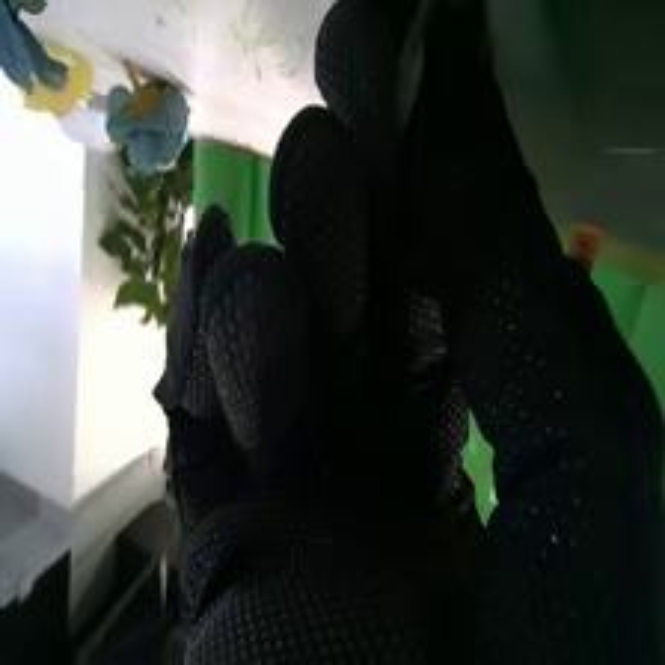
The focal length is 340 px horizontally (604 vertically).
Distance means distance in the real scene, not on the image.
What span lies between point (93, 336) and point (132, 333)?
331mm

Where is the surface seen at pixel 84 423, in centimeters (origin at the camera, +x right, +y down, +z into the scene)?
(-192.4, 40.1, 254.5)

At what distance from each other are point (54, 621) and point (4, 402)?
101.7 centimetres

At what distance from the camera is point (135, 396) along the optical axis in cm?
294.4

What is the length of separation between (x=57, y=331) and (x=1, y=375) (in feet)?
1.76

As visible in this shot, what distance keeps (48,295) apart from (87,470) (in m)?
0.80

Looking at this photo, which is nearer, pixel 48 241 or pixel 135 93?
pixel 135 93

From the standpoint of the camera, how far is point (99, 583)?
2813 millimetres

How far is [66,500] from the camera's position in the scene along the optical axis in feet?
8.39

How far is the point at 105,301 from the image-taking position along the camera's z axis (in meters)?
2.57

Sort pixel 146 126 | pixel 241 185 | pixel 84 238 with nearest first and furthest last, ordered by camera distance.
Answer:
pixel 146 126
pixel 241 185
pixel 84 238

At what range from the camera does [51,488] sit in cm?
256.3

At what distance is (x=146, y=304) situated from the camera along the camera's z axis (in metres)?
2.57

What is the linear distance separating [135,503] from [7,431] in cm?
96.8

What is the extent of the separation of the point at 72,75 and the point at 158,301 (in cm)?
265.8

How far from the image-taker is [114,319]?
104.75 inches

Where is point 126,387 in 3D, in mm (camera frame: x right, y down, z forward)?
(-1795, 277, 2852)

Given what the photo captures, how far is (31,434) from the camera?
2.54m

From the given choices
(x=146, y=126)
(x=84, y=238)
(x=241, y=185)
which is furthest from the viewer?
(x=84, y=238)

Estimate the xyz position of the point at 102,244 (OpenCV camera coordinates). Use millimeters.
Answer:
(-1747, -358, 2490)

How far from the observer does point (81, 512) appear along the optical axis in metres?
2.62

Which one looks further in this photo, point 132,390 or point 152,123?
point 132,390

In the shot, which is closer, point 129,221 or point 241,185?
point 241,185
